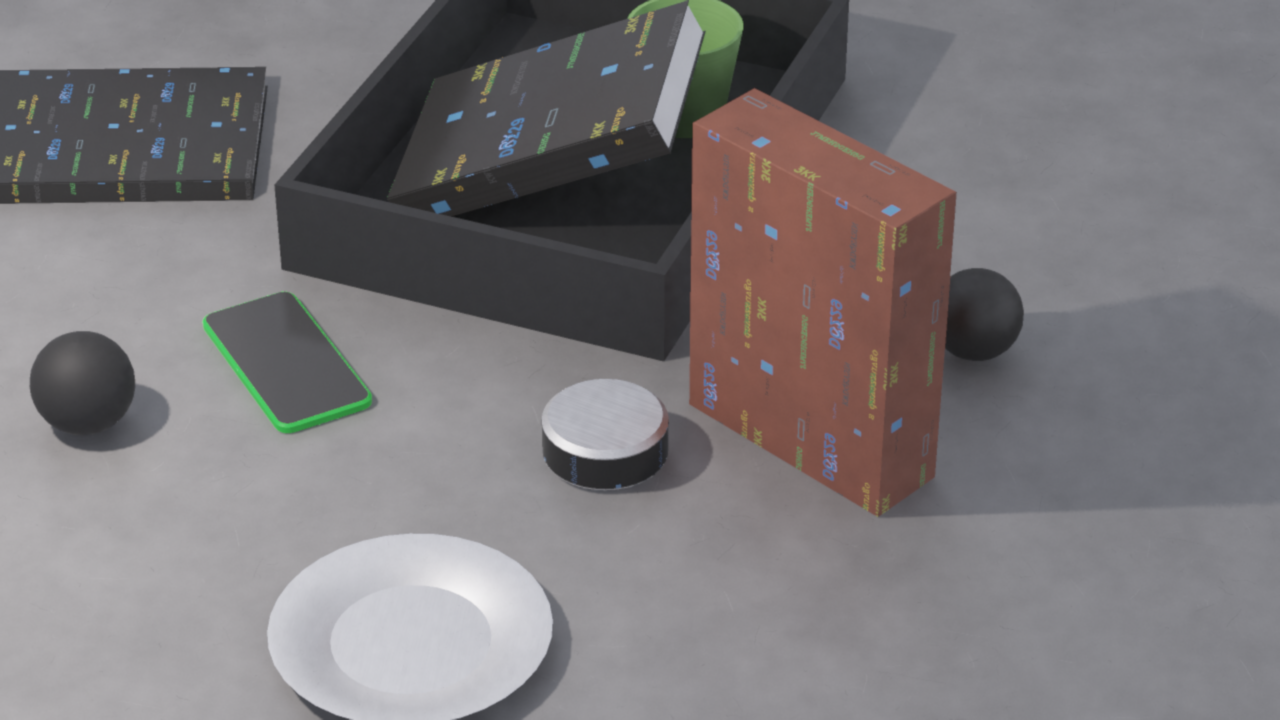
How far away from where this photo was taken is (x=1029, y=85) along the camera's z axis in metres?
2.466

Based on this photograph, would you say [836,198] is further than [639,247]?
No

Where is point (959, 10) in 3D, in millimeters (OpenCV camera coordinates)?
(264, -289, 2557)

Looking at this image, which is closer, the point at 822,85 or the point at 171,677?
the point at 171,677

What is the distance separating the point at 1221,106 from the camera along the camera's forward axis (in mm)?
2441

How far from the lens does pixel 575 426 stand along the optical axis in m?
2.062

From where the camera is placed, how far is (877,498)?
2033 millimetres

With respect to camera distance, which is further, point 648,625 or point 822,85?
point 822,85

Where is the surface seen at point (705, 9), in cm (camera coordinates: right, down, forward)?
(5.1, -27.2, 240.8)

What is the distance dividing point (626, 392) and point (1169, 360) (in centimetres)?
39.2

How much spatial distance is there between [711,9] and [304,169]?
36.7cm

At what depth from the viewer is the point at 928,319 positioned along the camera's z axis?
1.977m

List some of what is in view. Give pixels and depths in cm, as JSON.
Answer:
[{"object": "plate", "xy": [410, 628], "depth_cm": 194.9}, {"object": "phone", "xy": [287, 362], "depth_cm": 216.2}]

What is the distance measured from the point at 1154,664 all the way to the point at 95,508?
27.43 inches

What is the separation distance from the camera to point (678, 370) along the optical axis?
7.115ft

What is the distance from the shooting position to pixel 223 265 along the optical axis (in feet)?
7.442

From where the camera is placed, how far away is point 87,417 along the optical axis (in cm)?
207.2

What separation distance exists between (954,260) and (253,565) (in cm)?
58.9
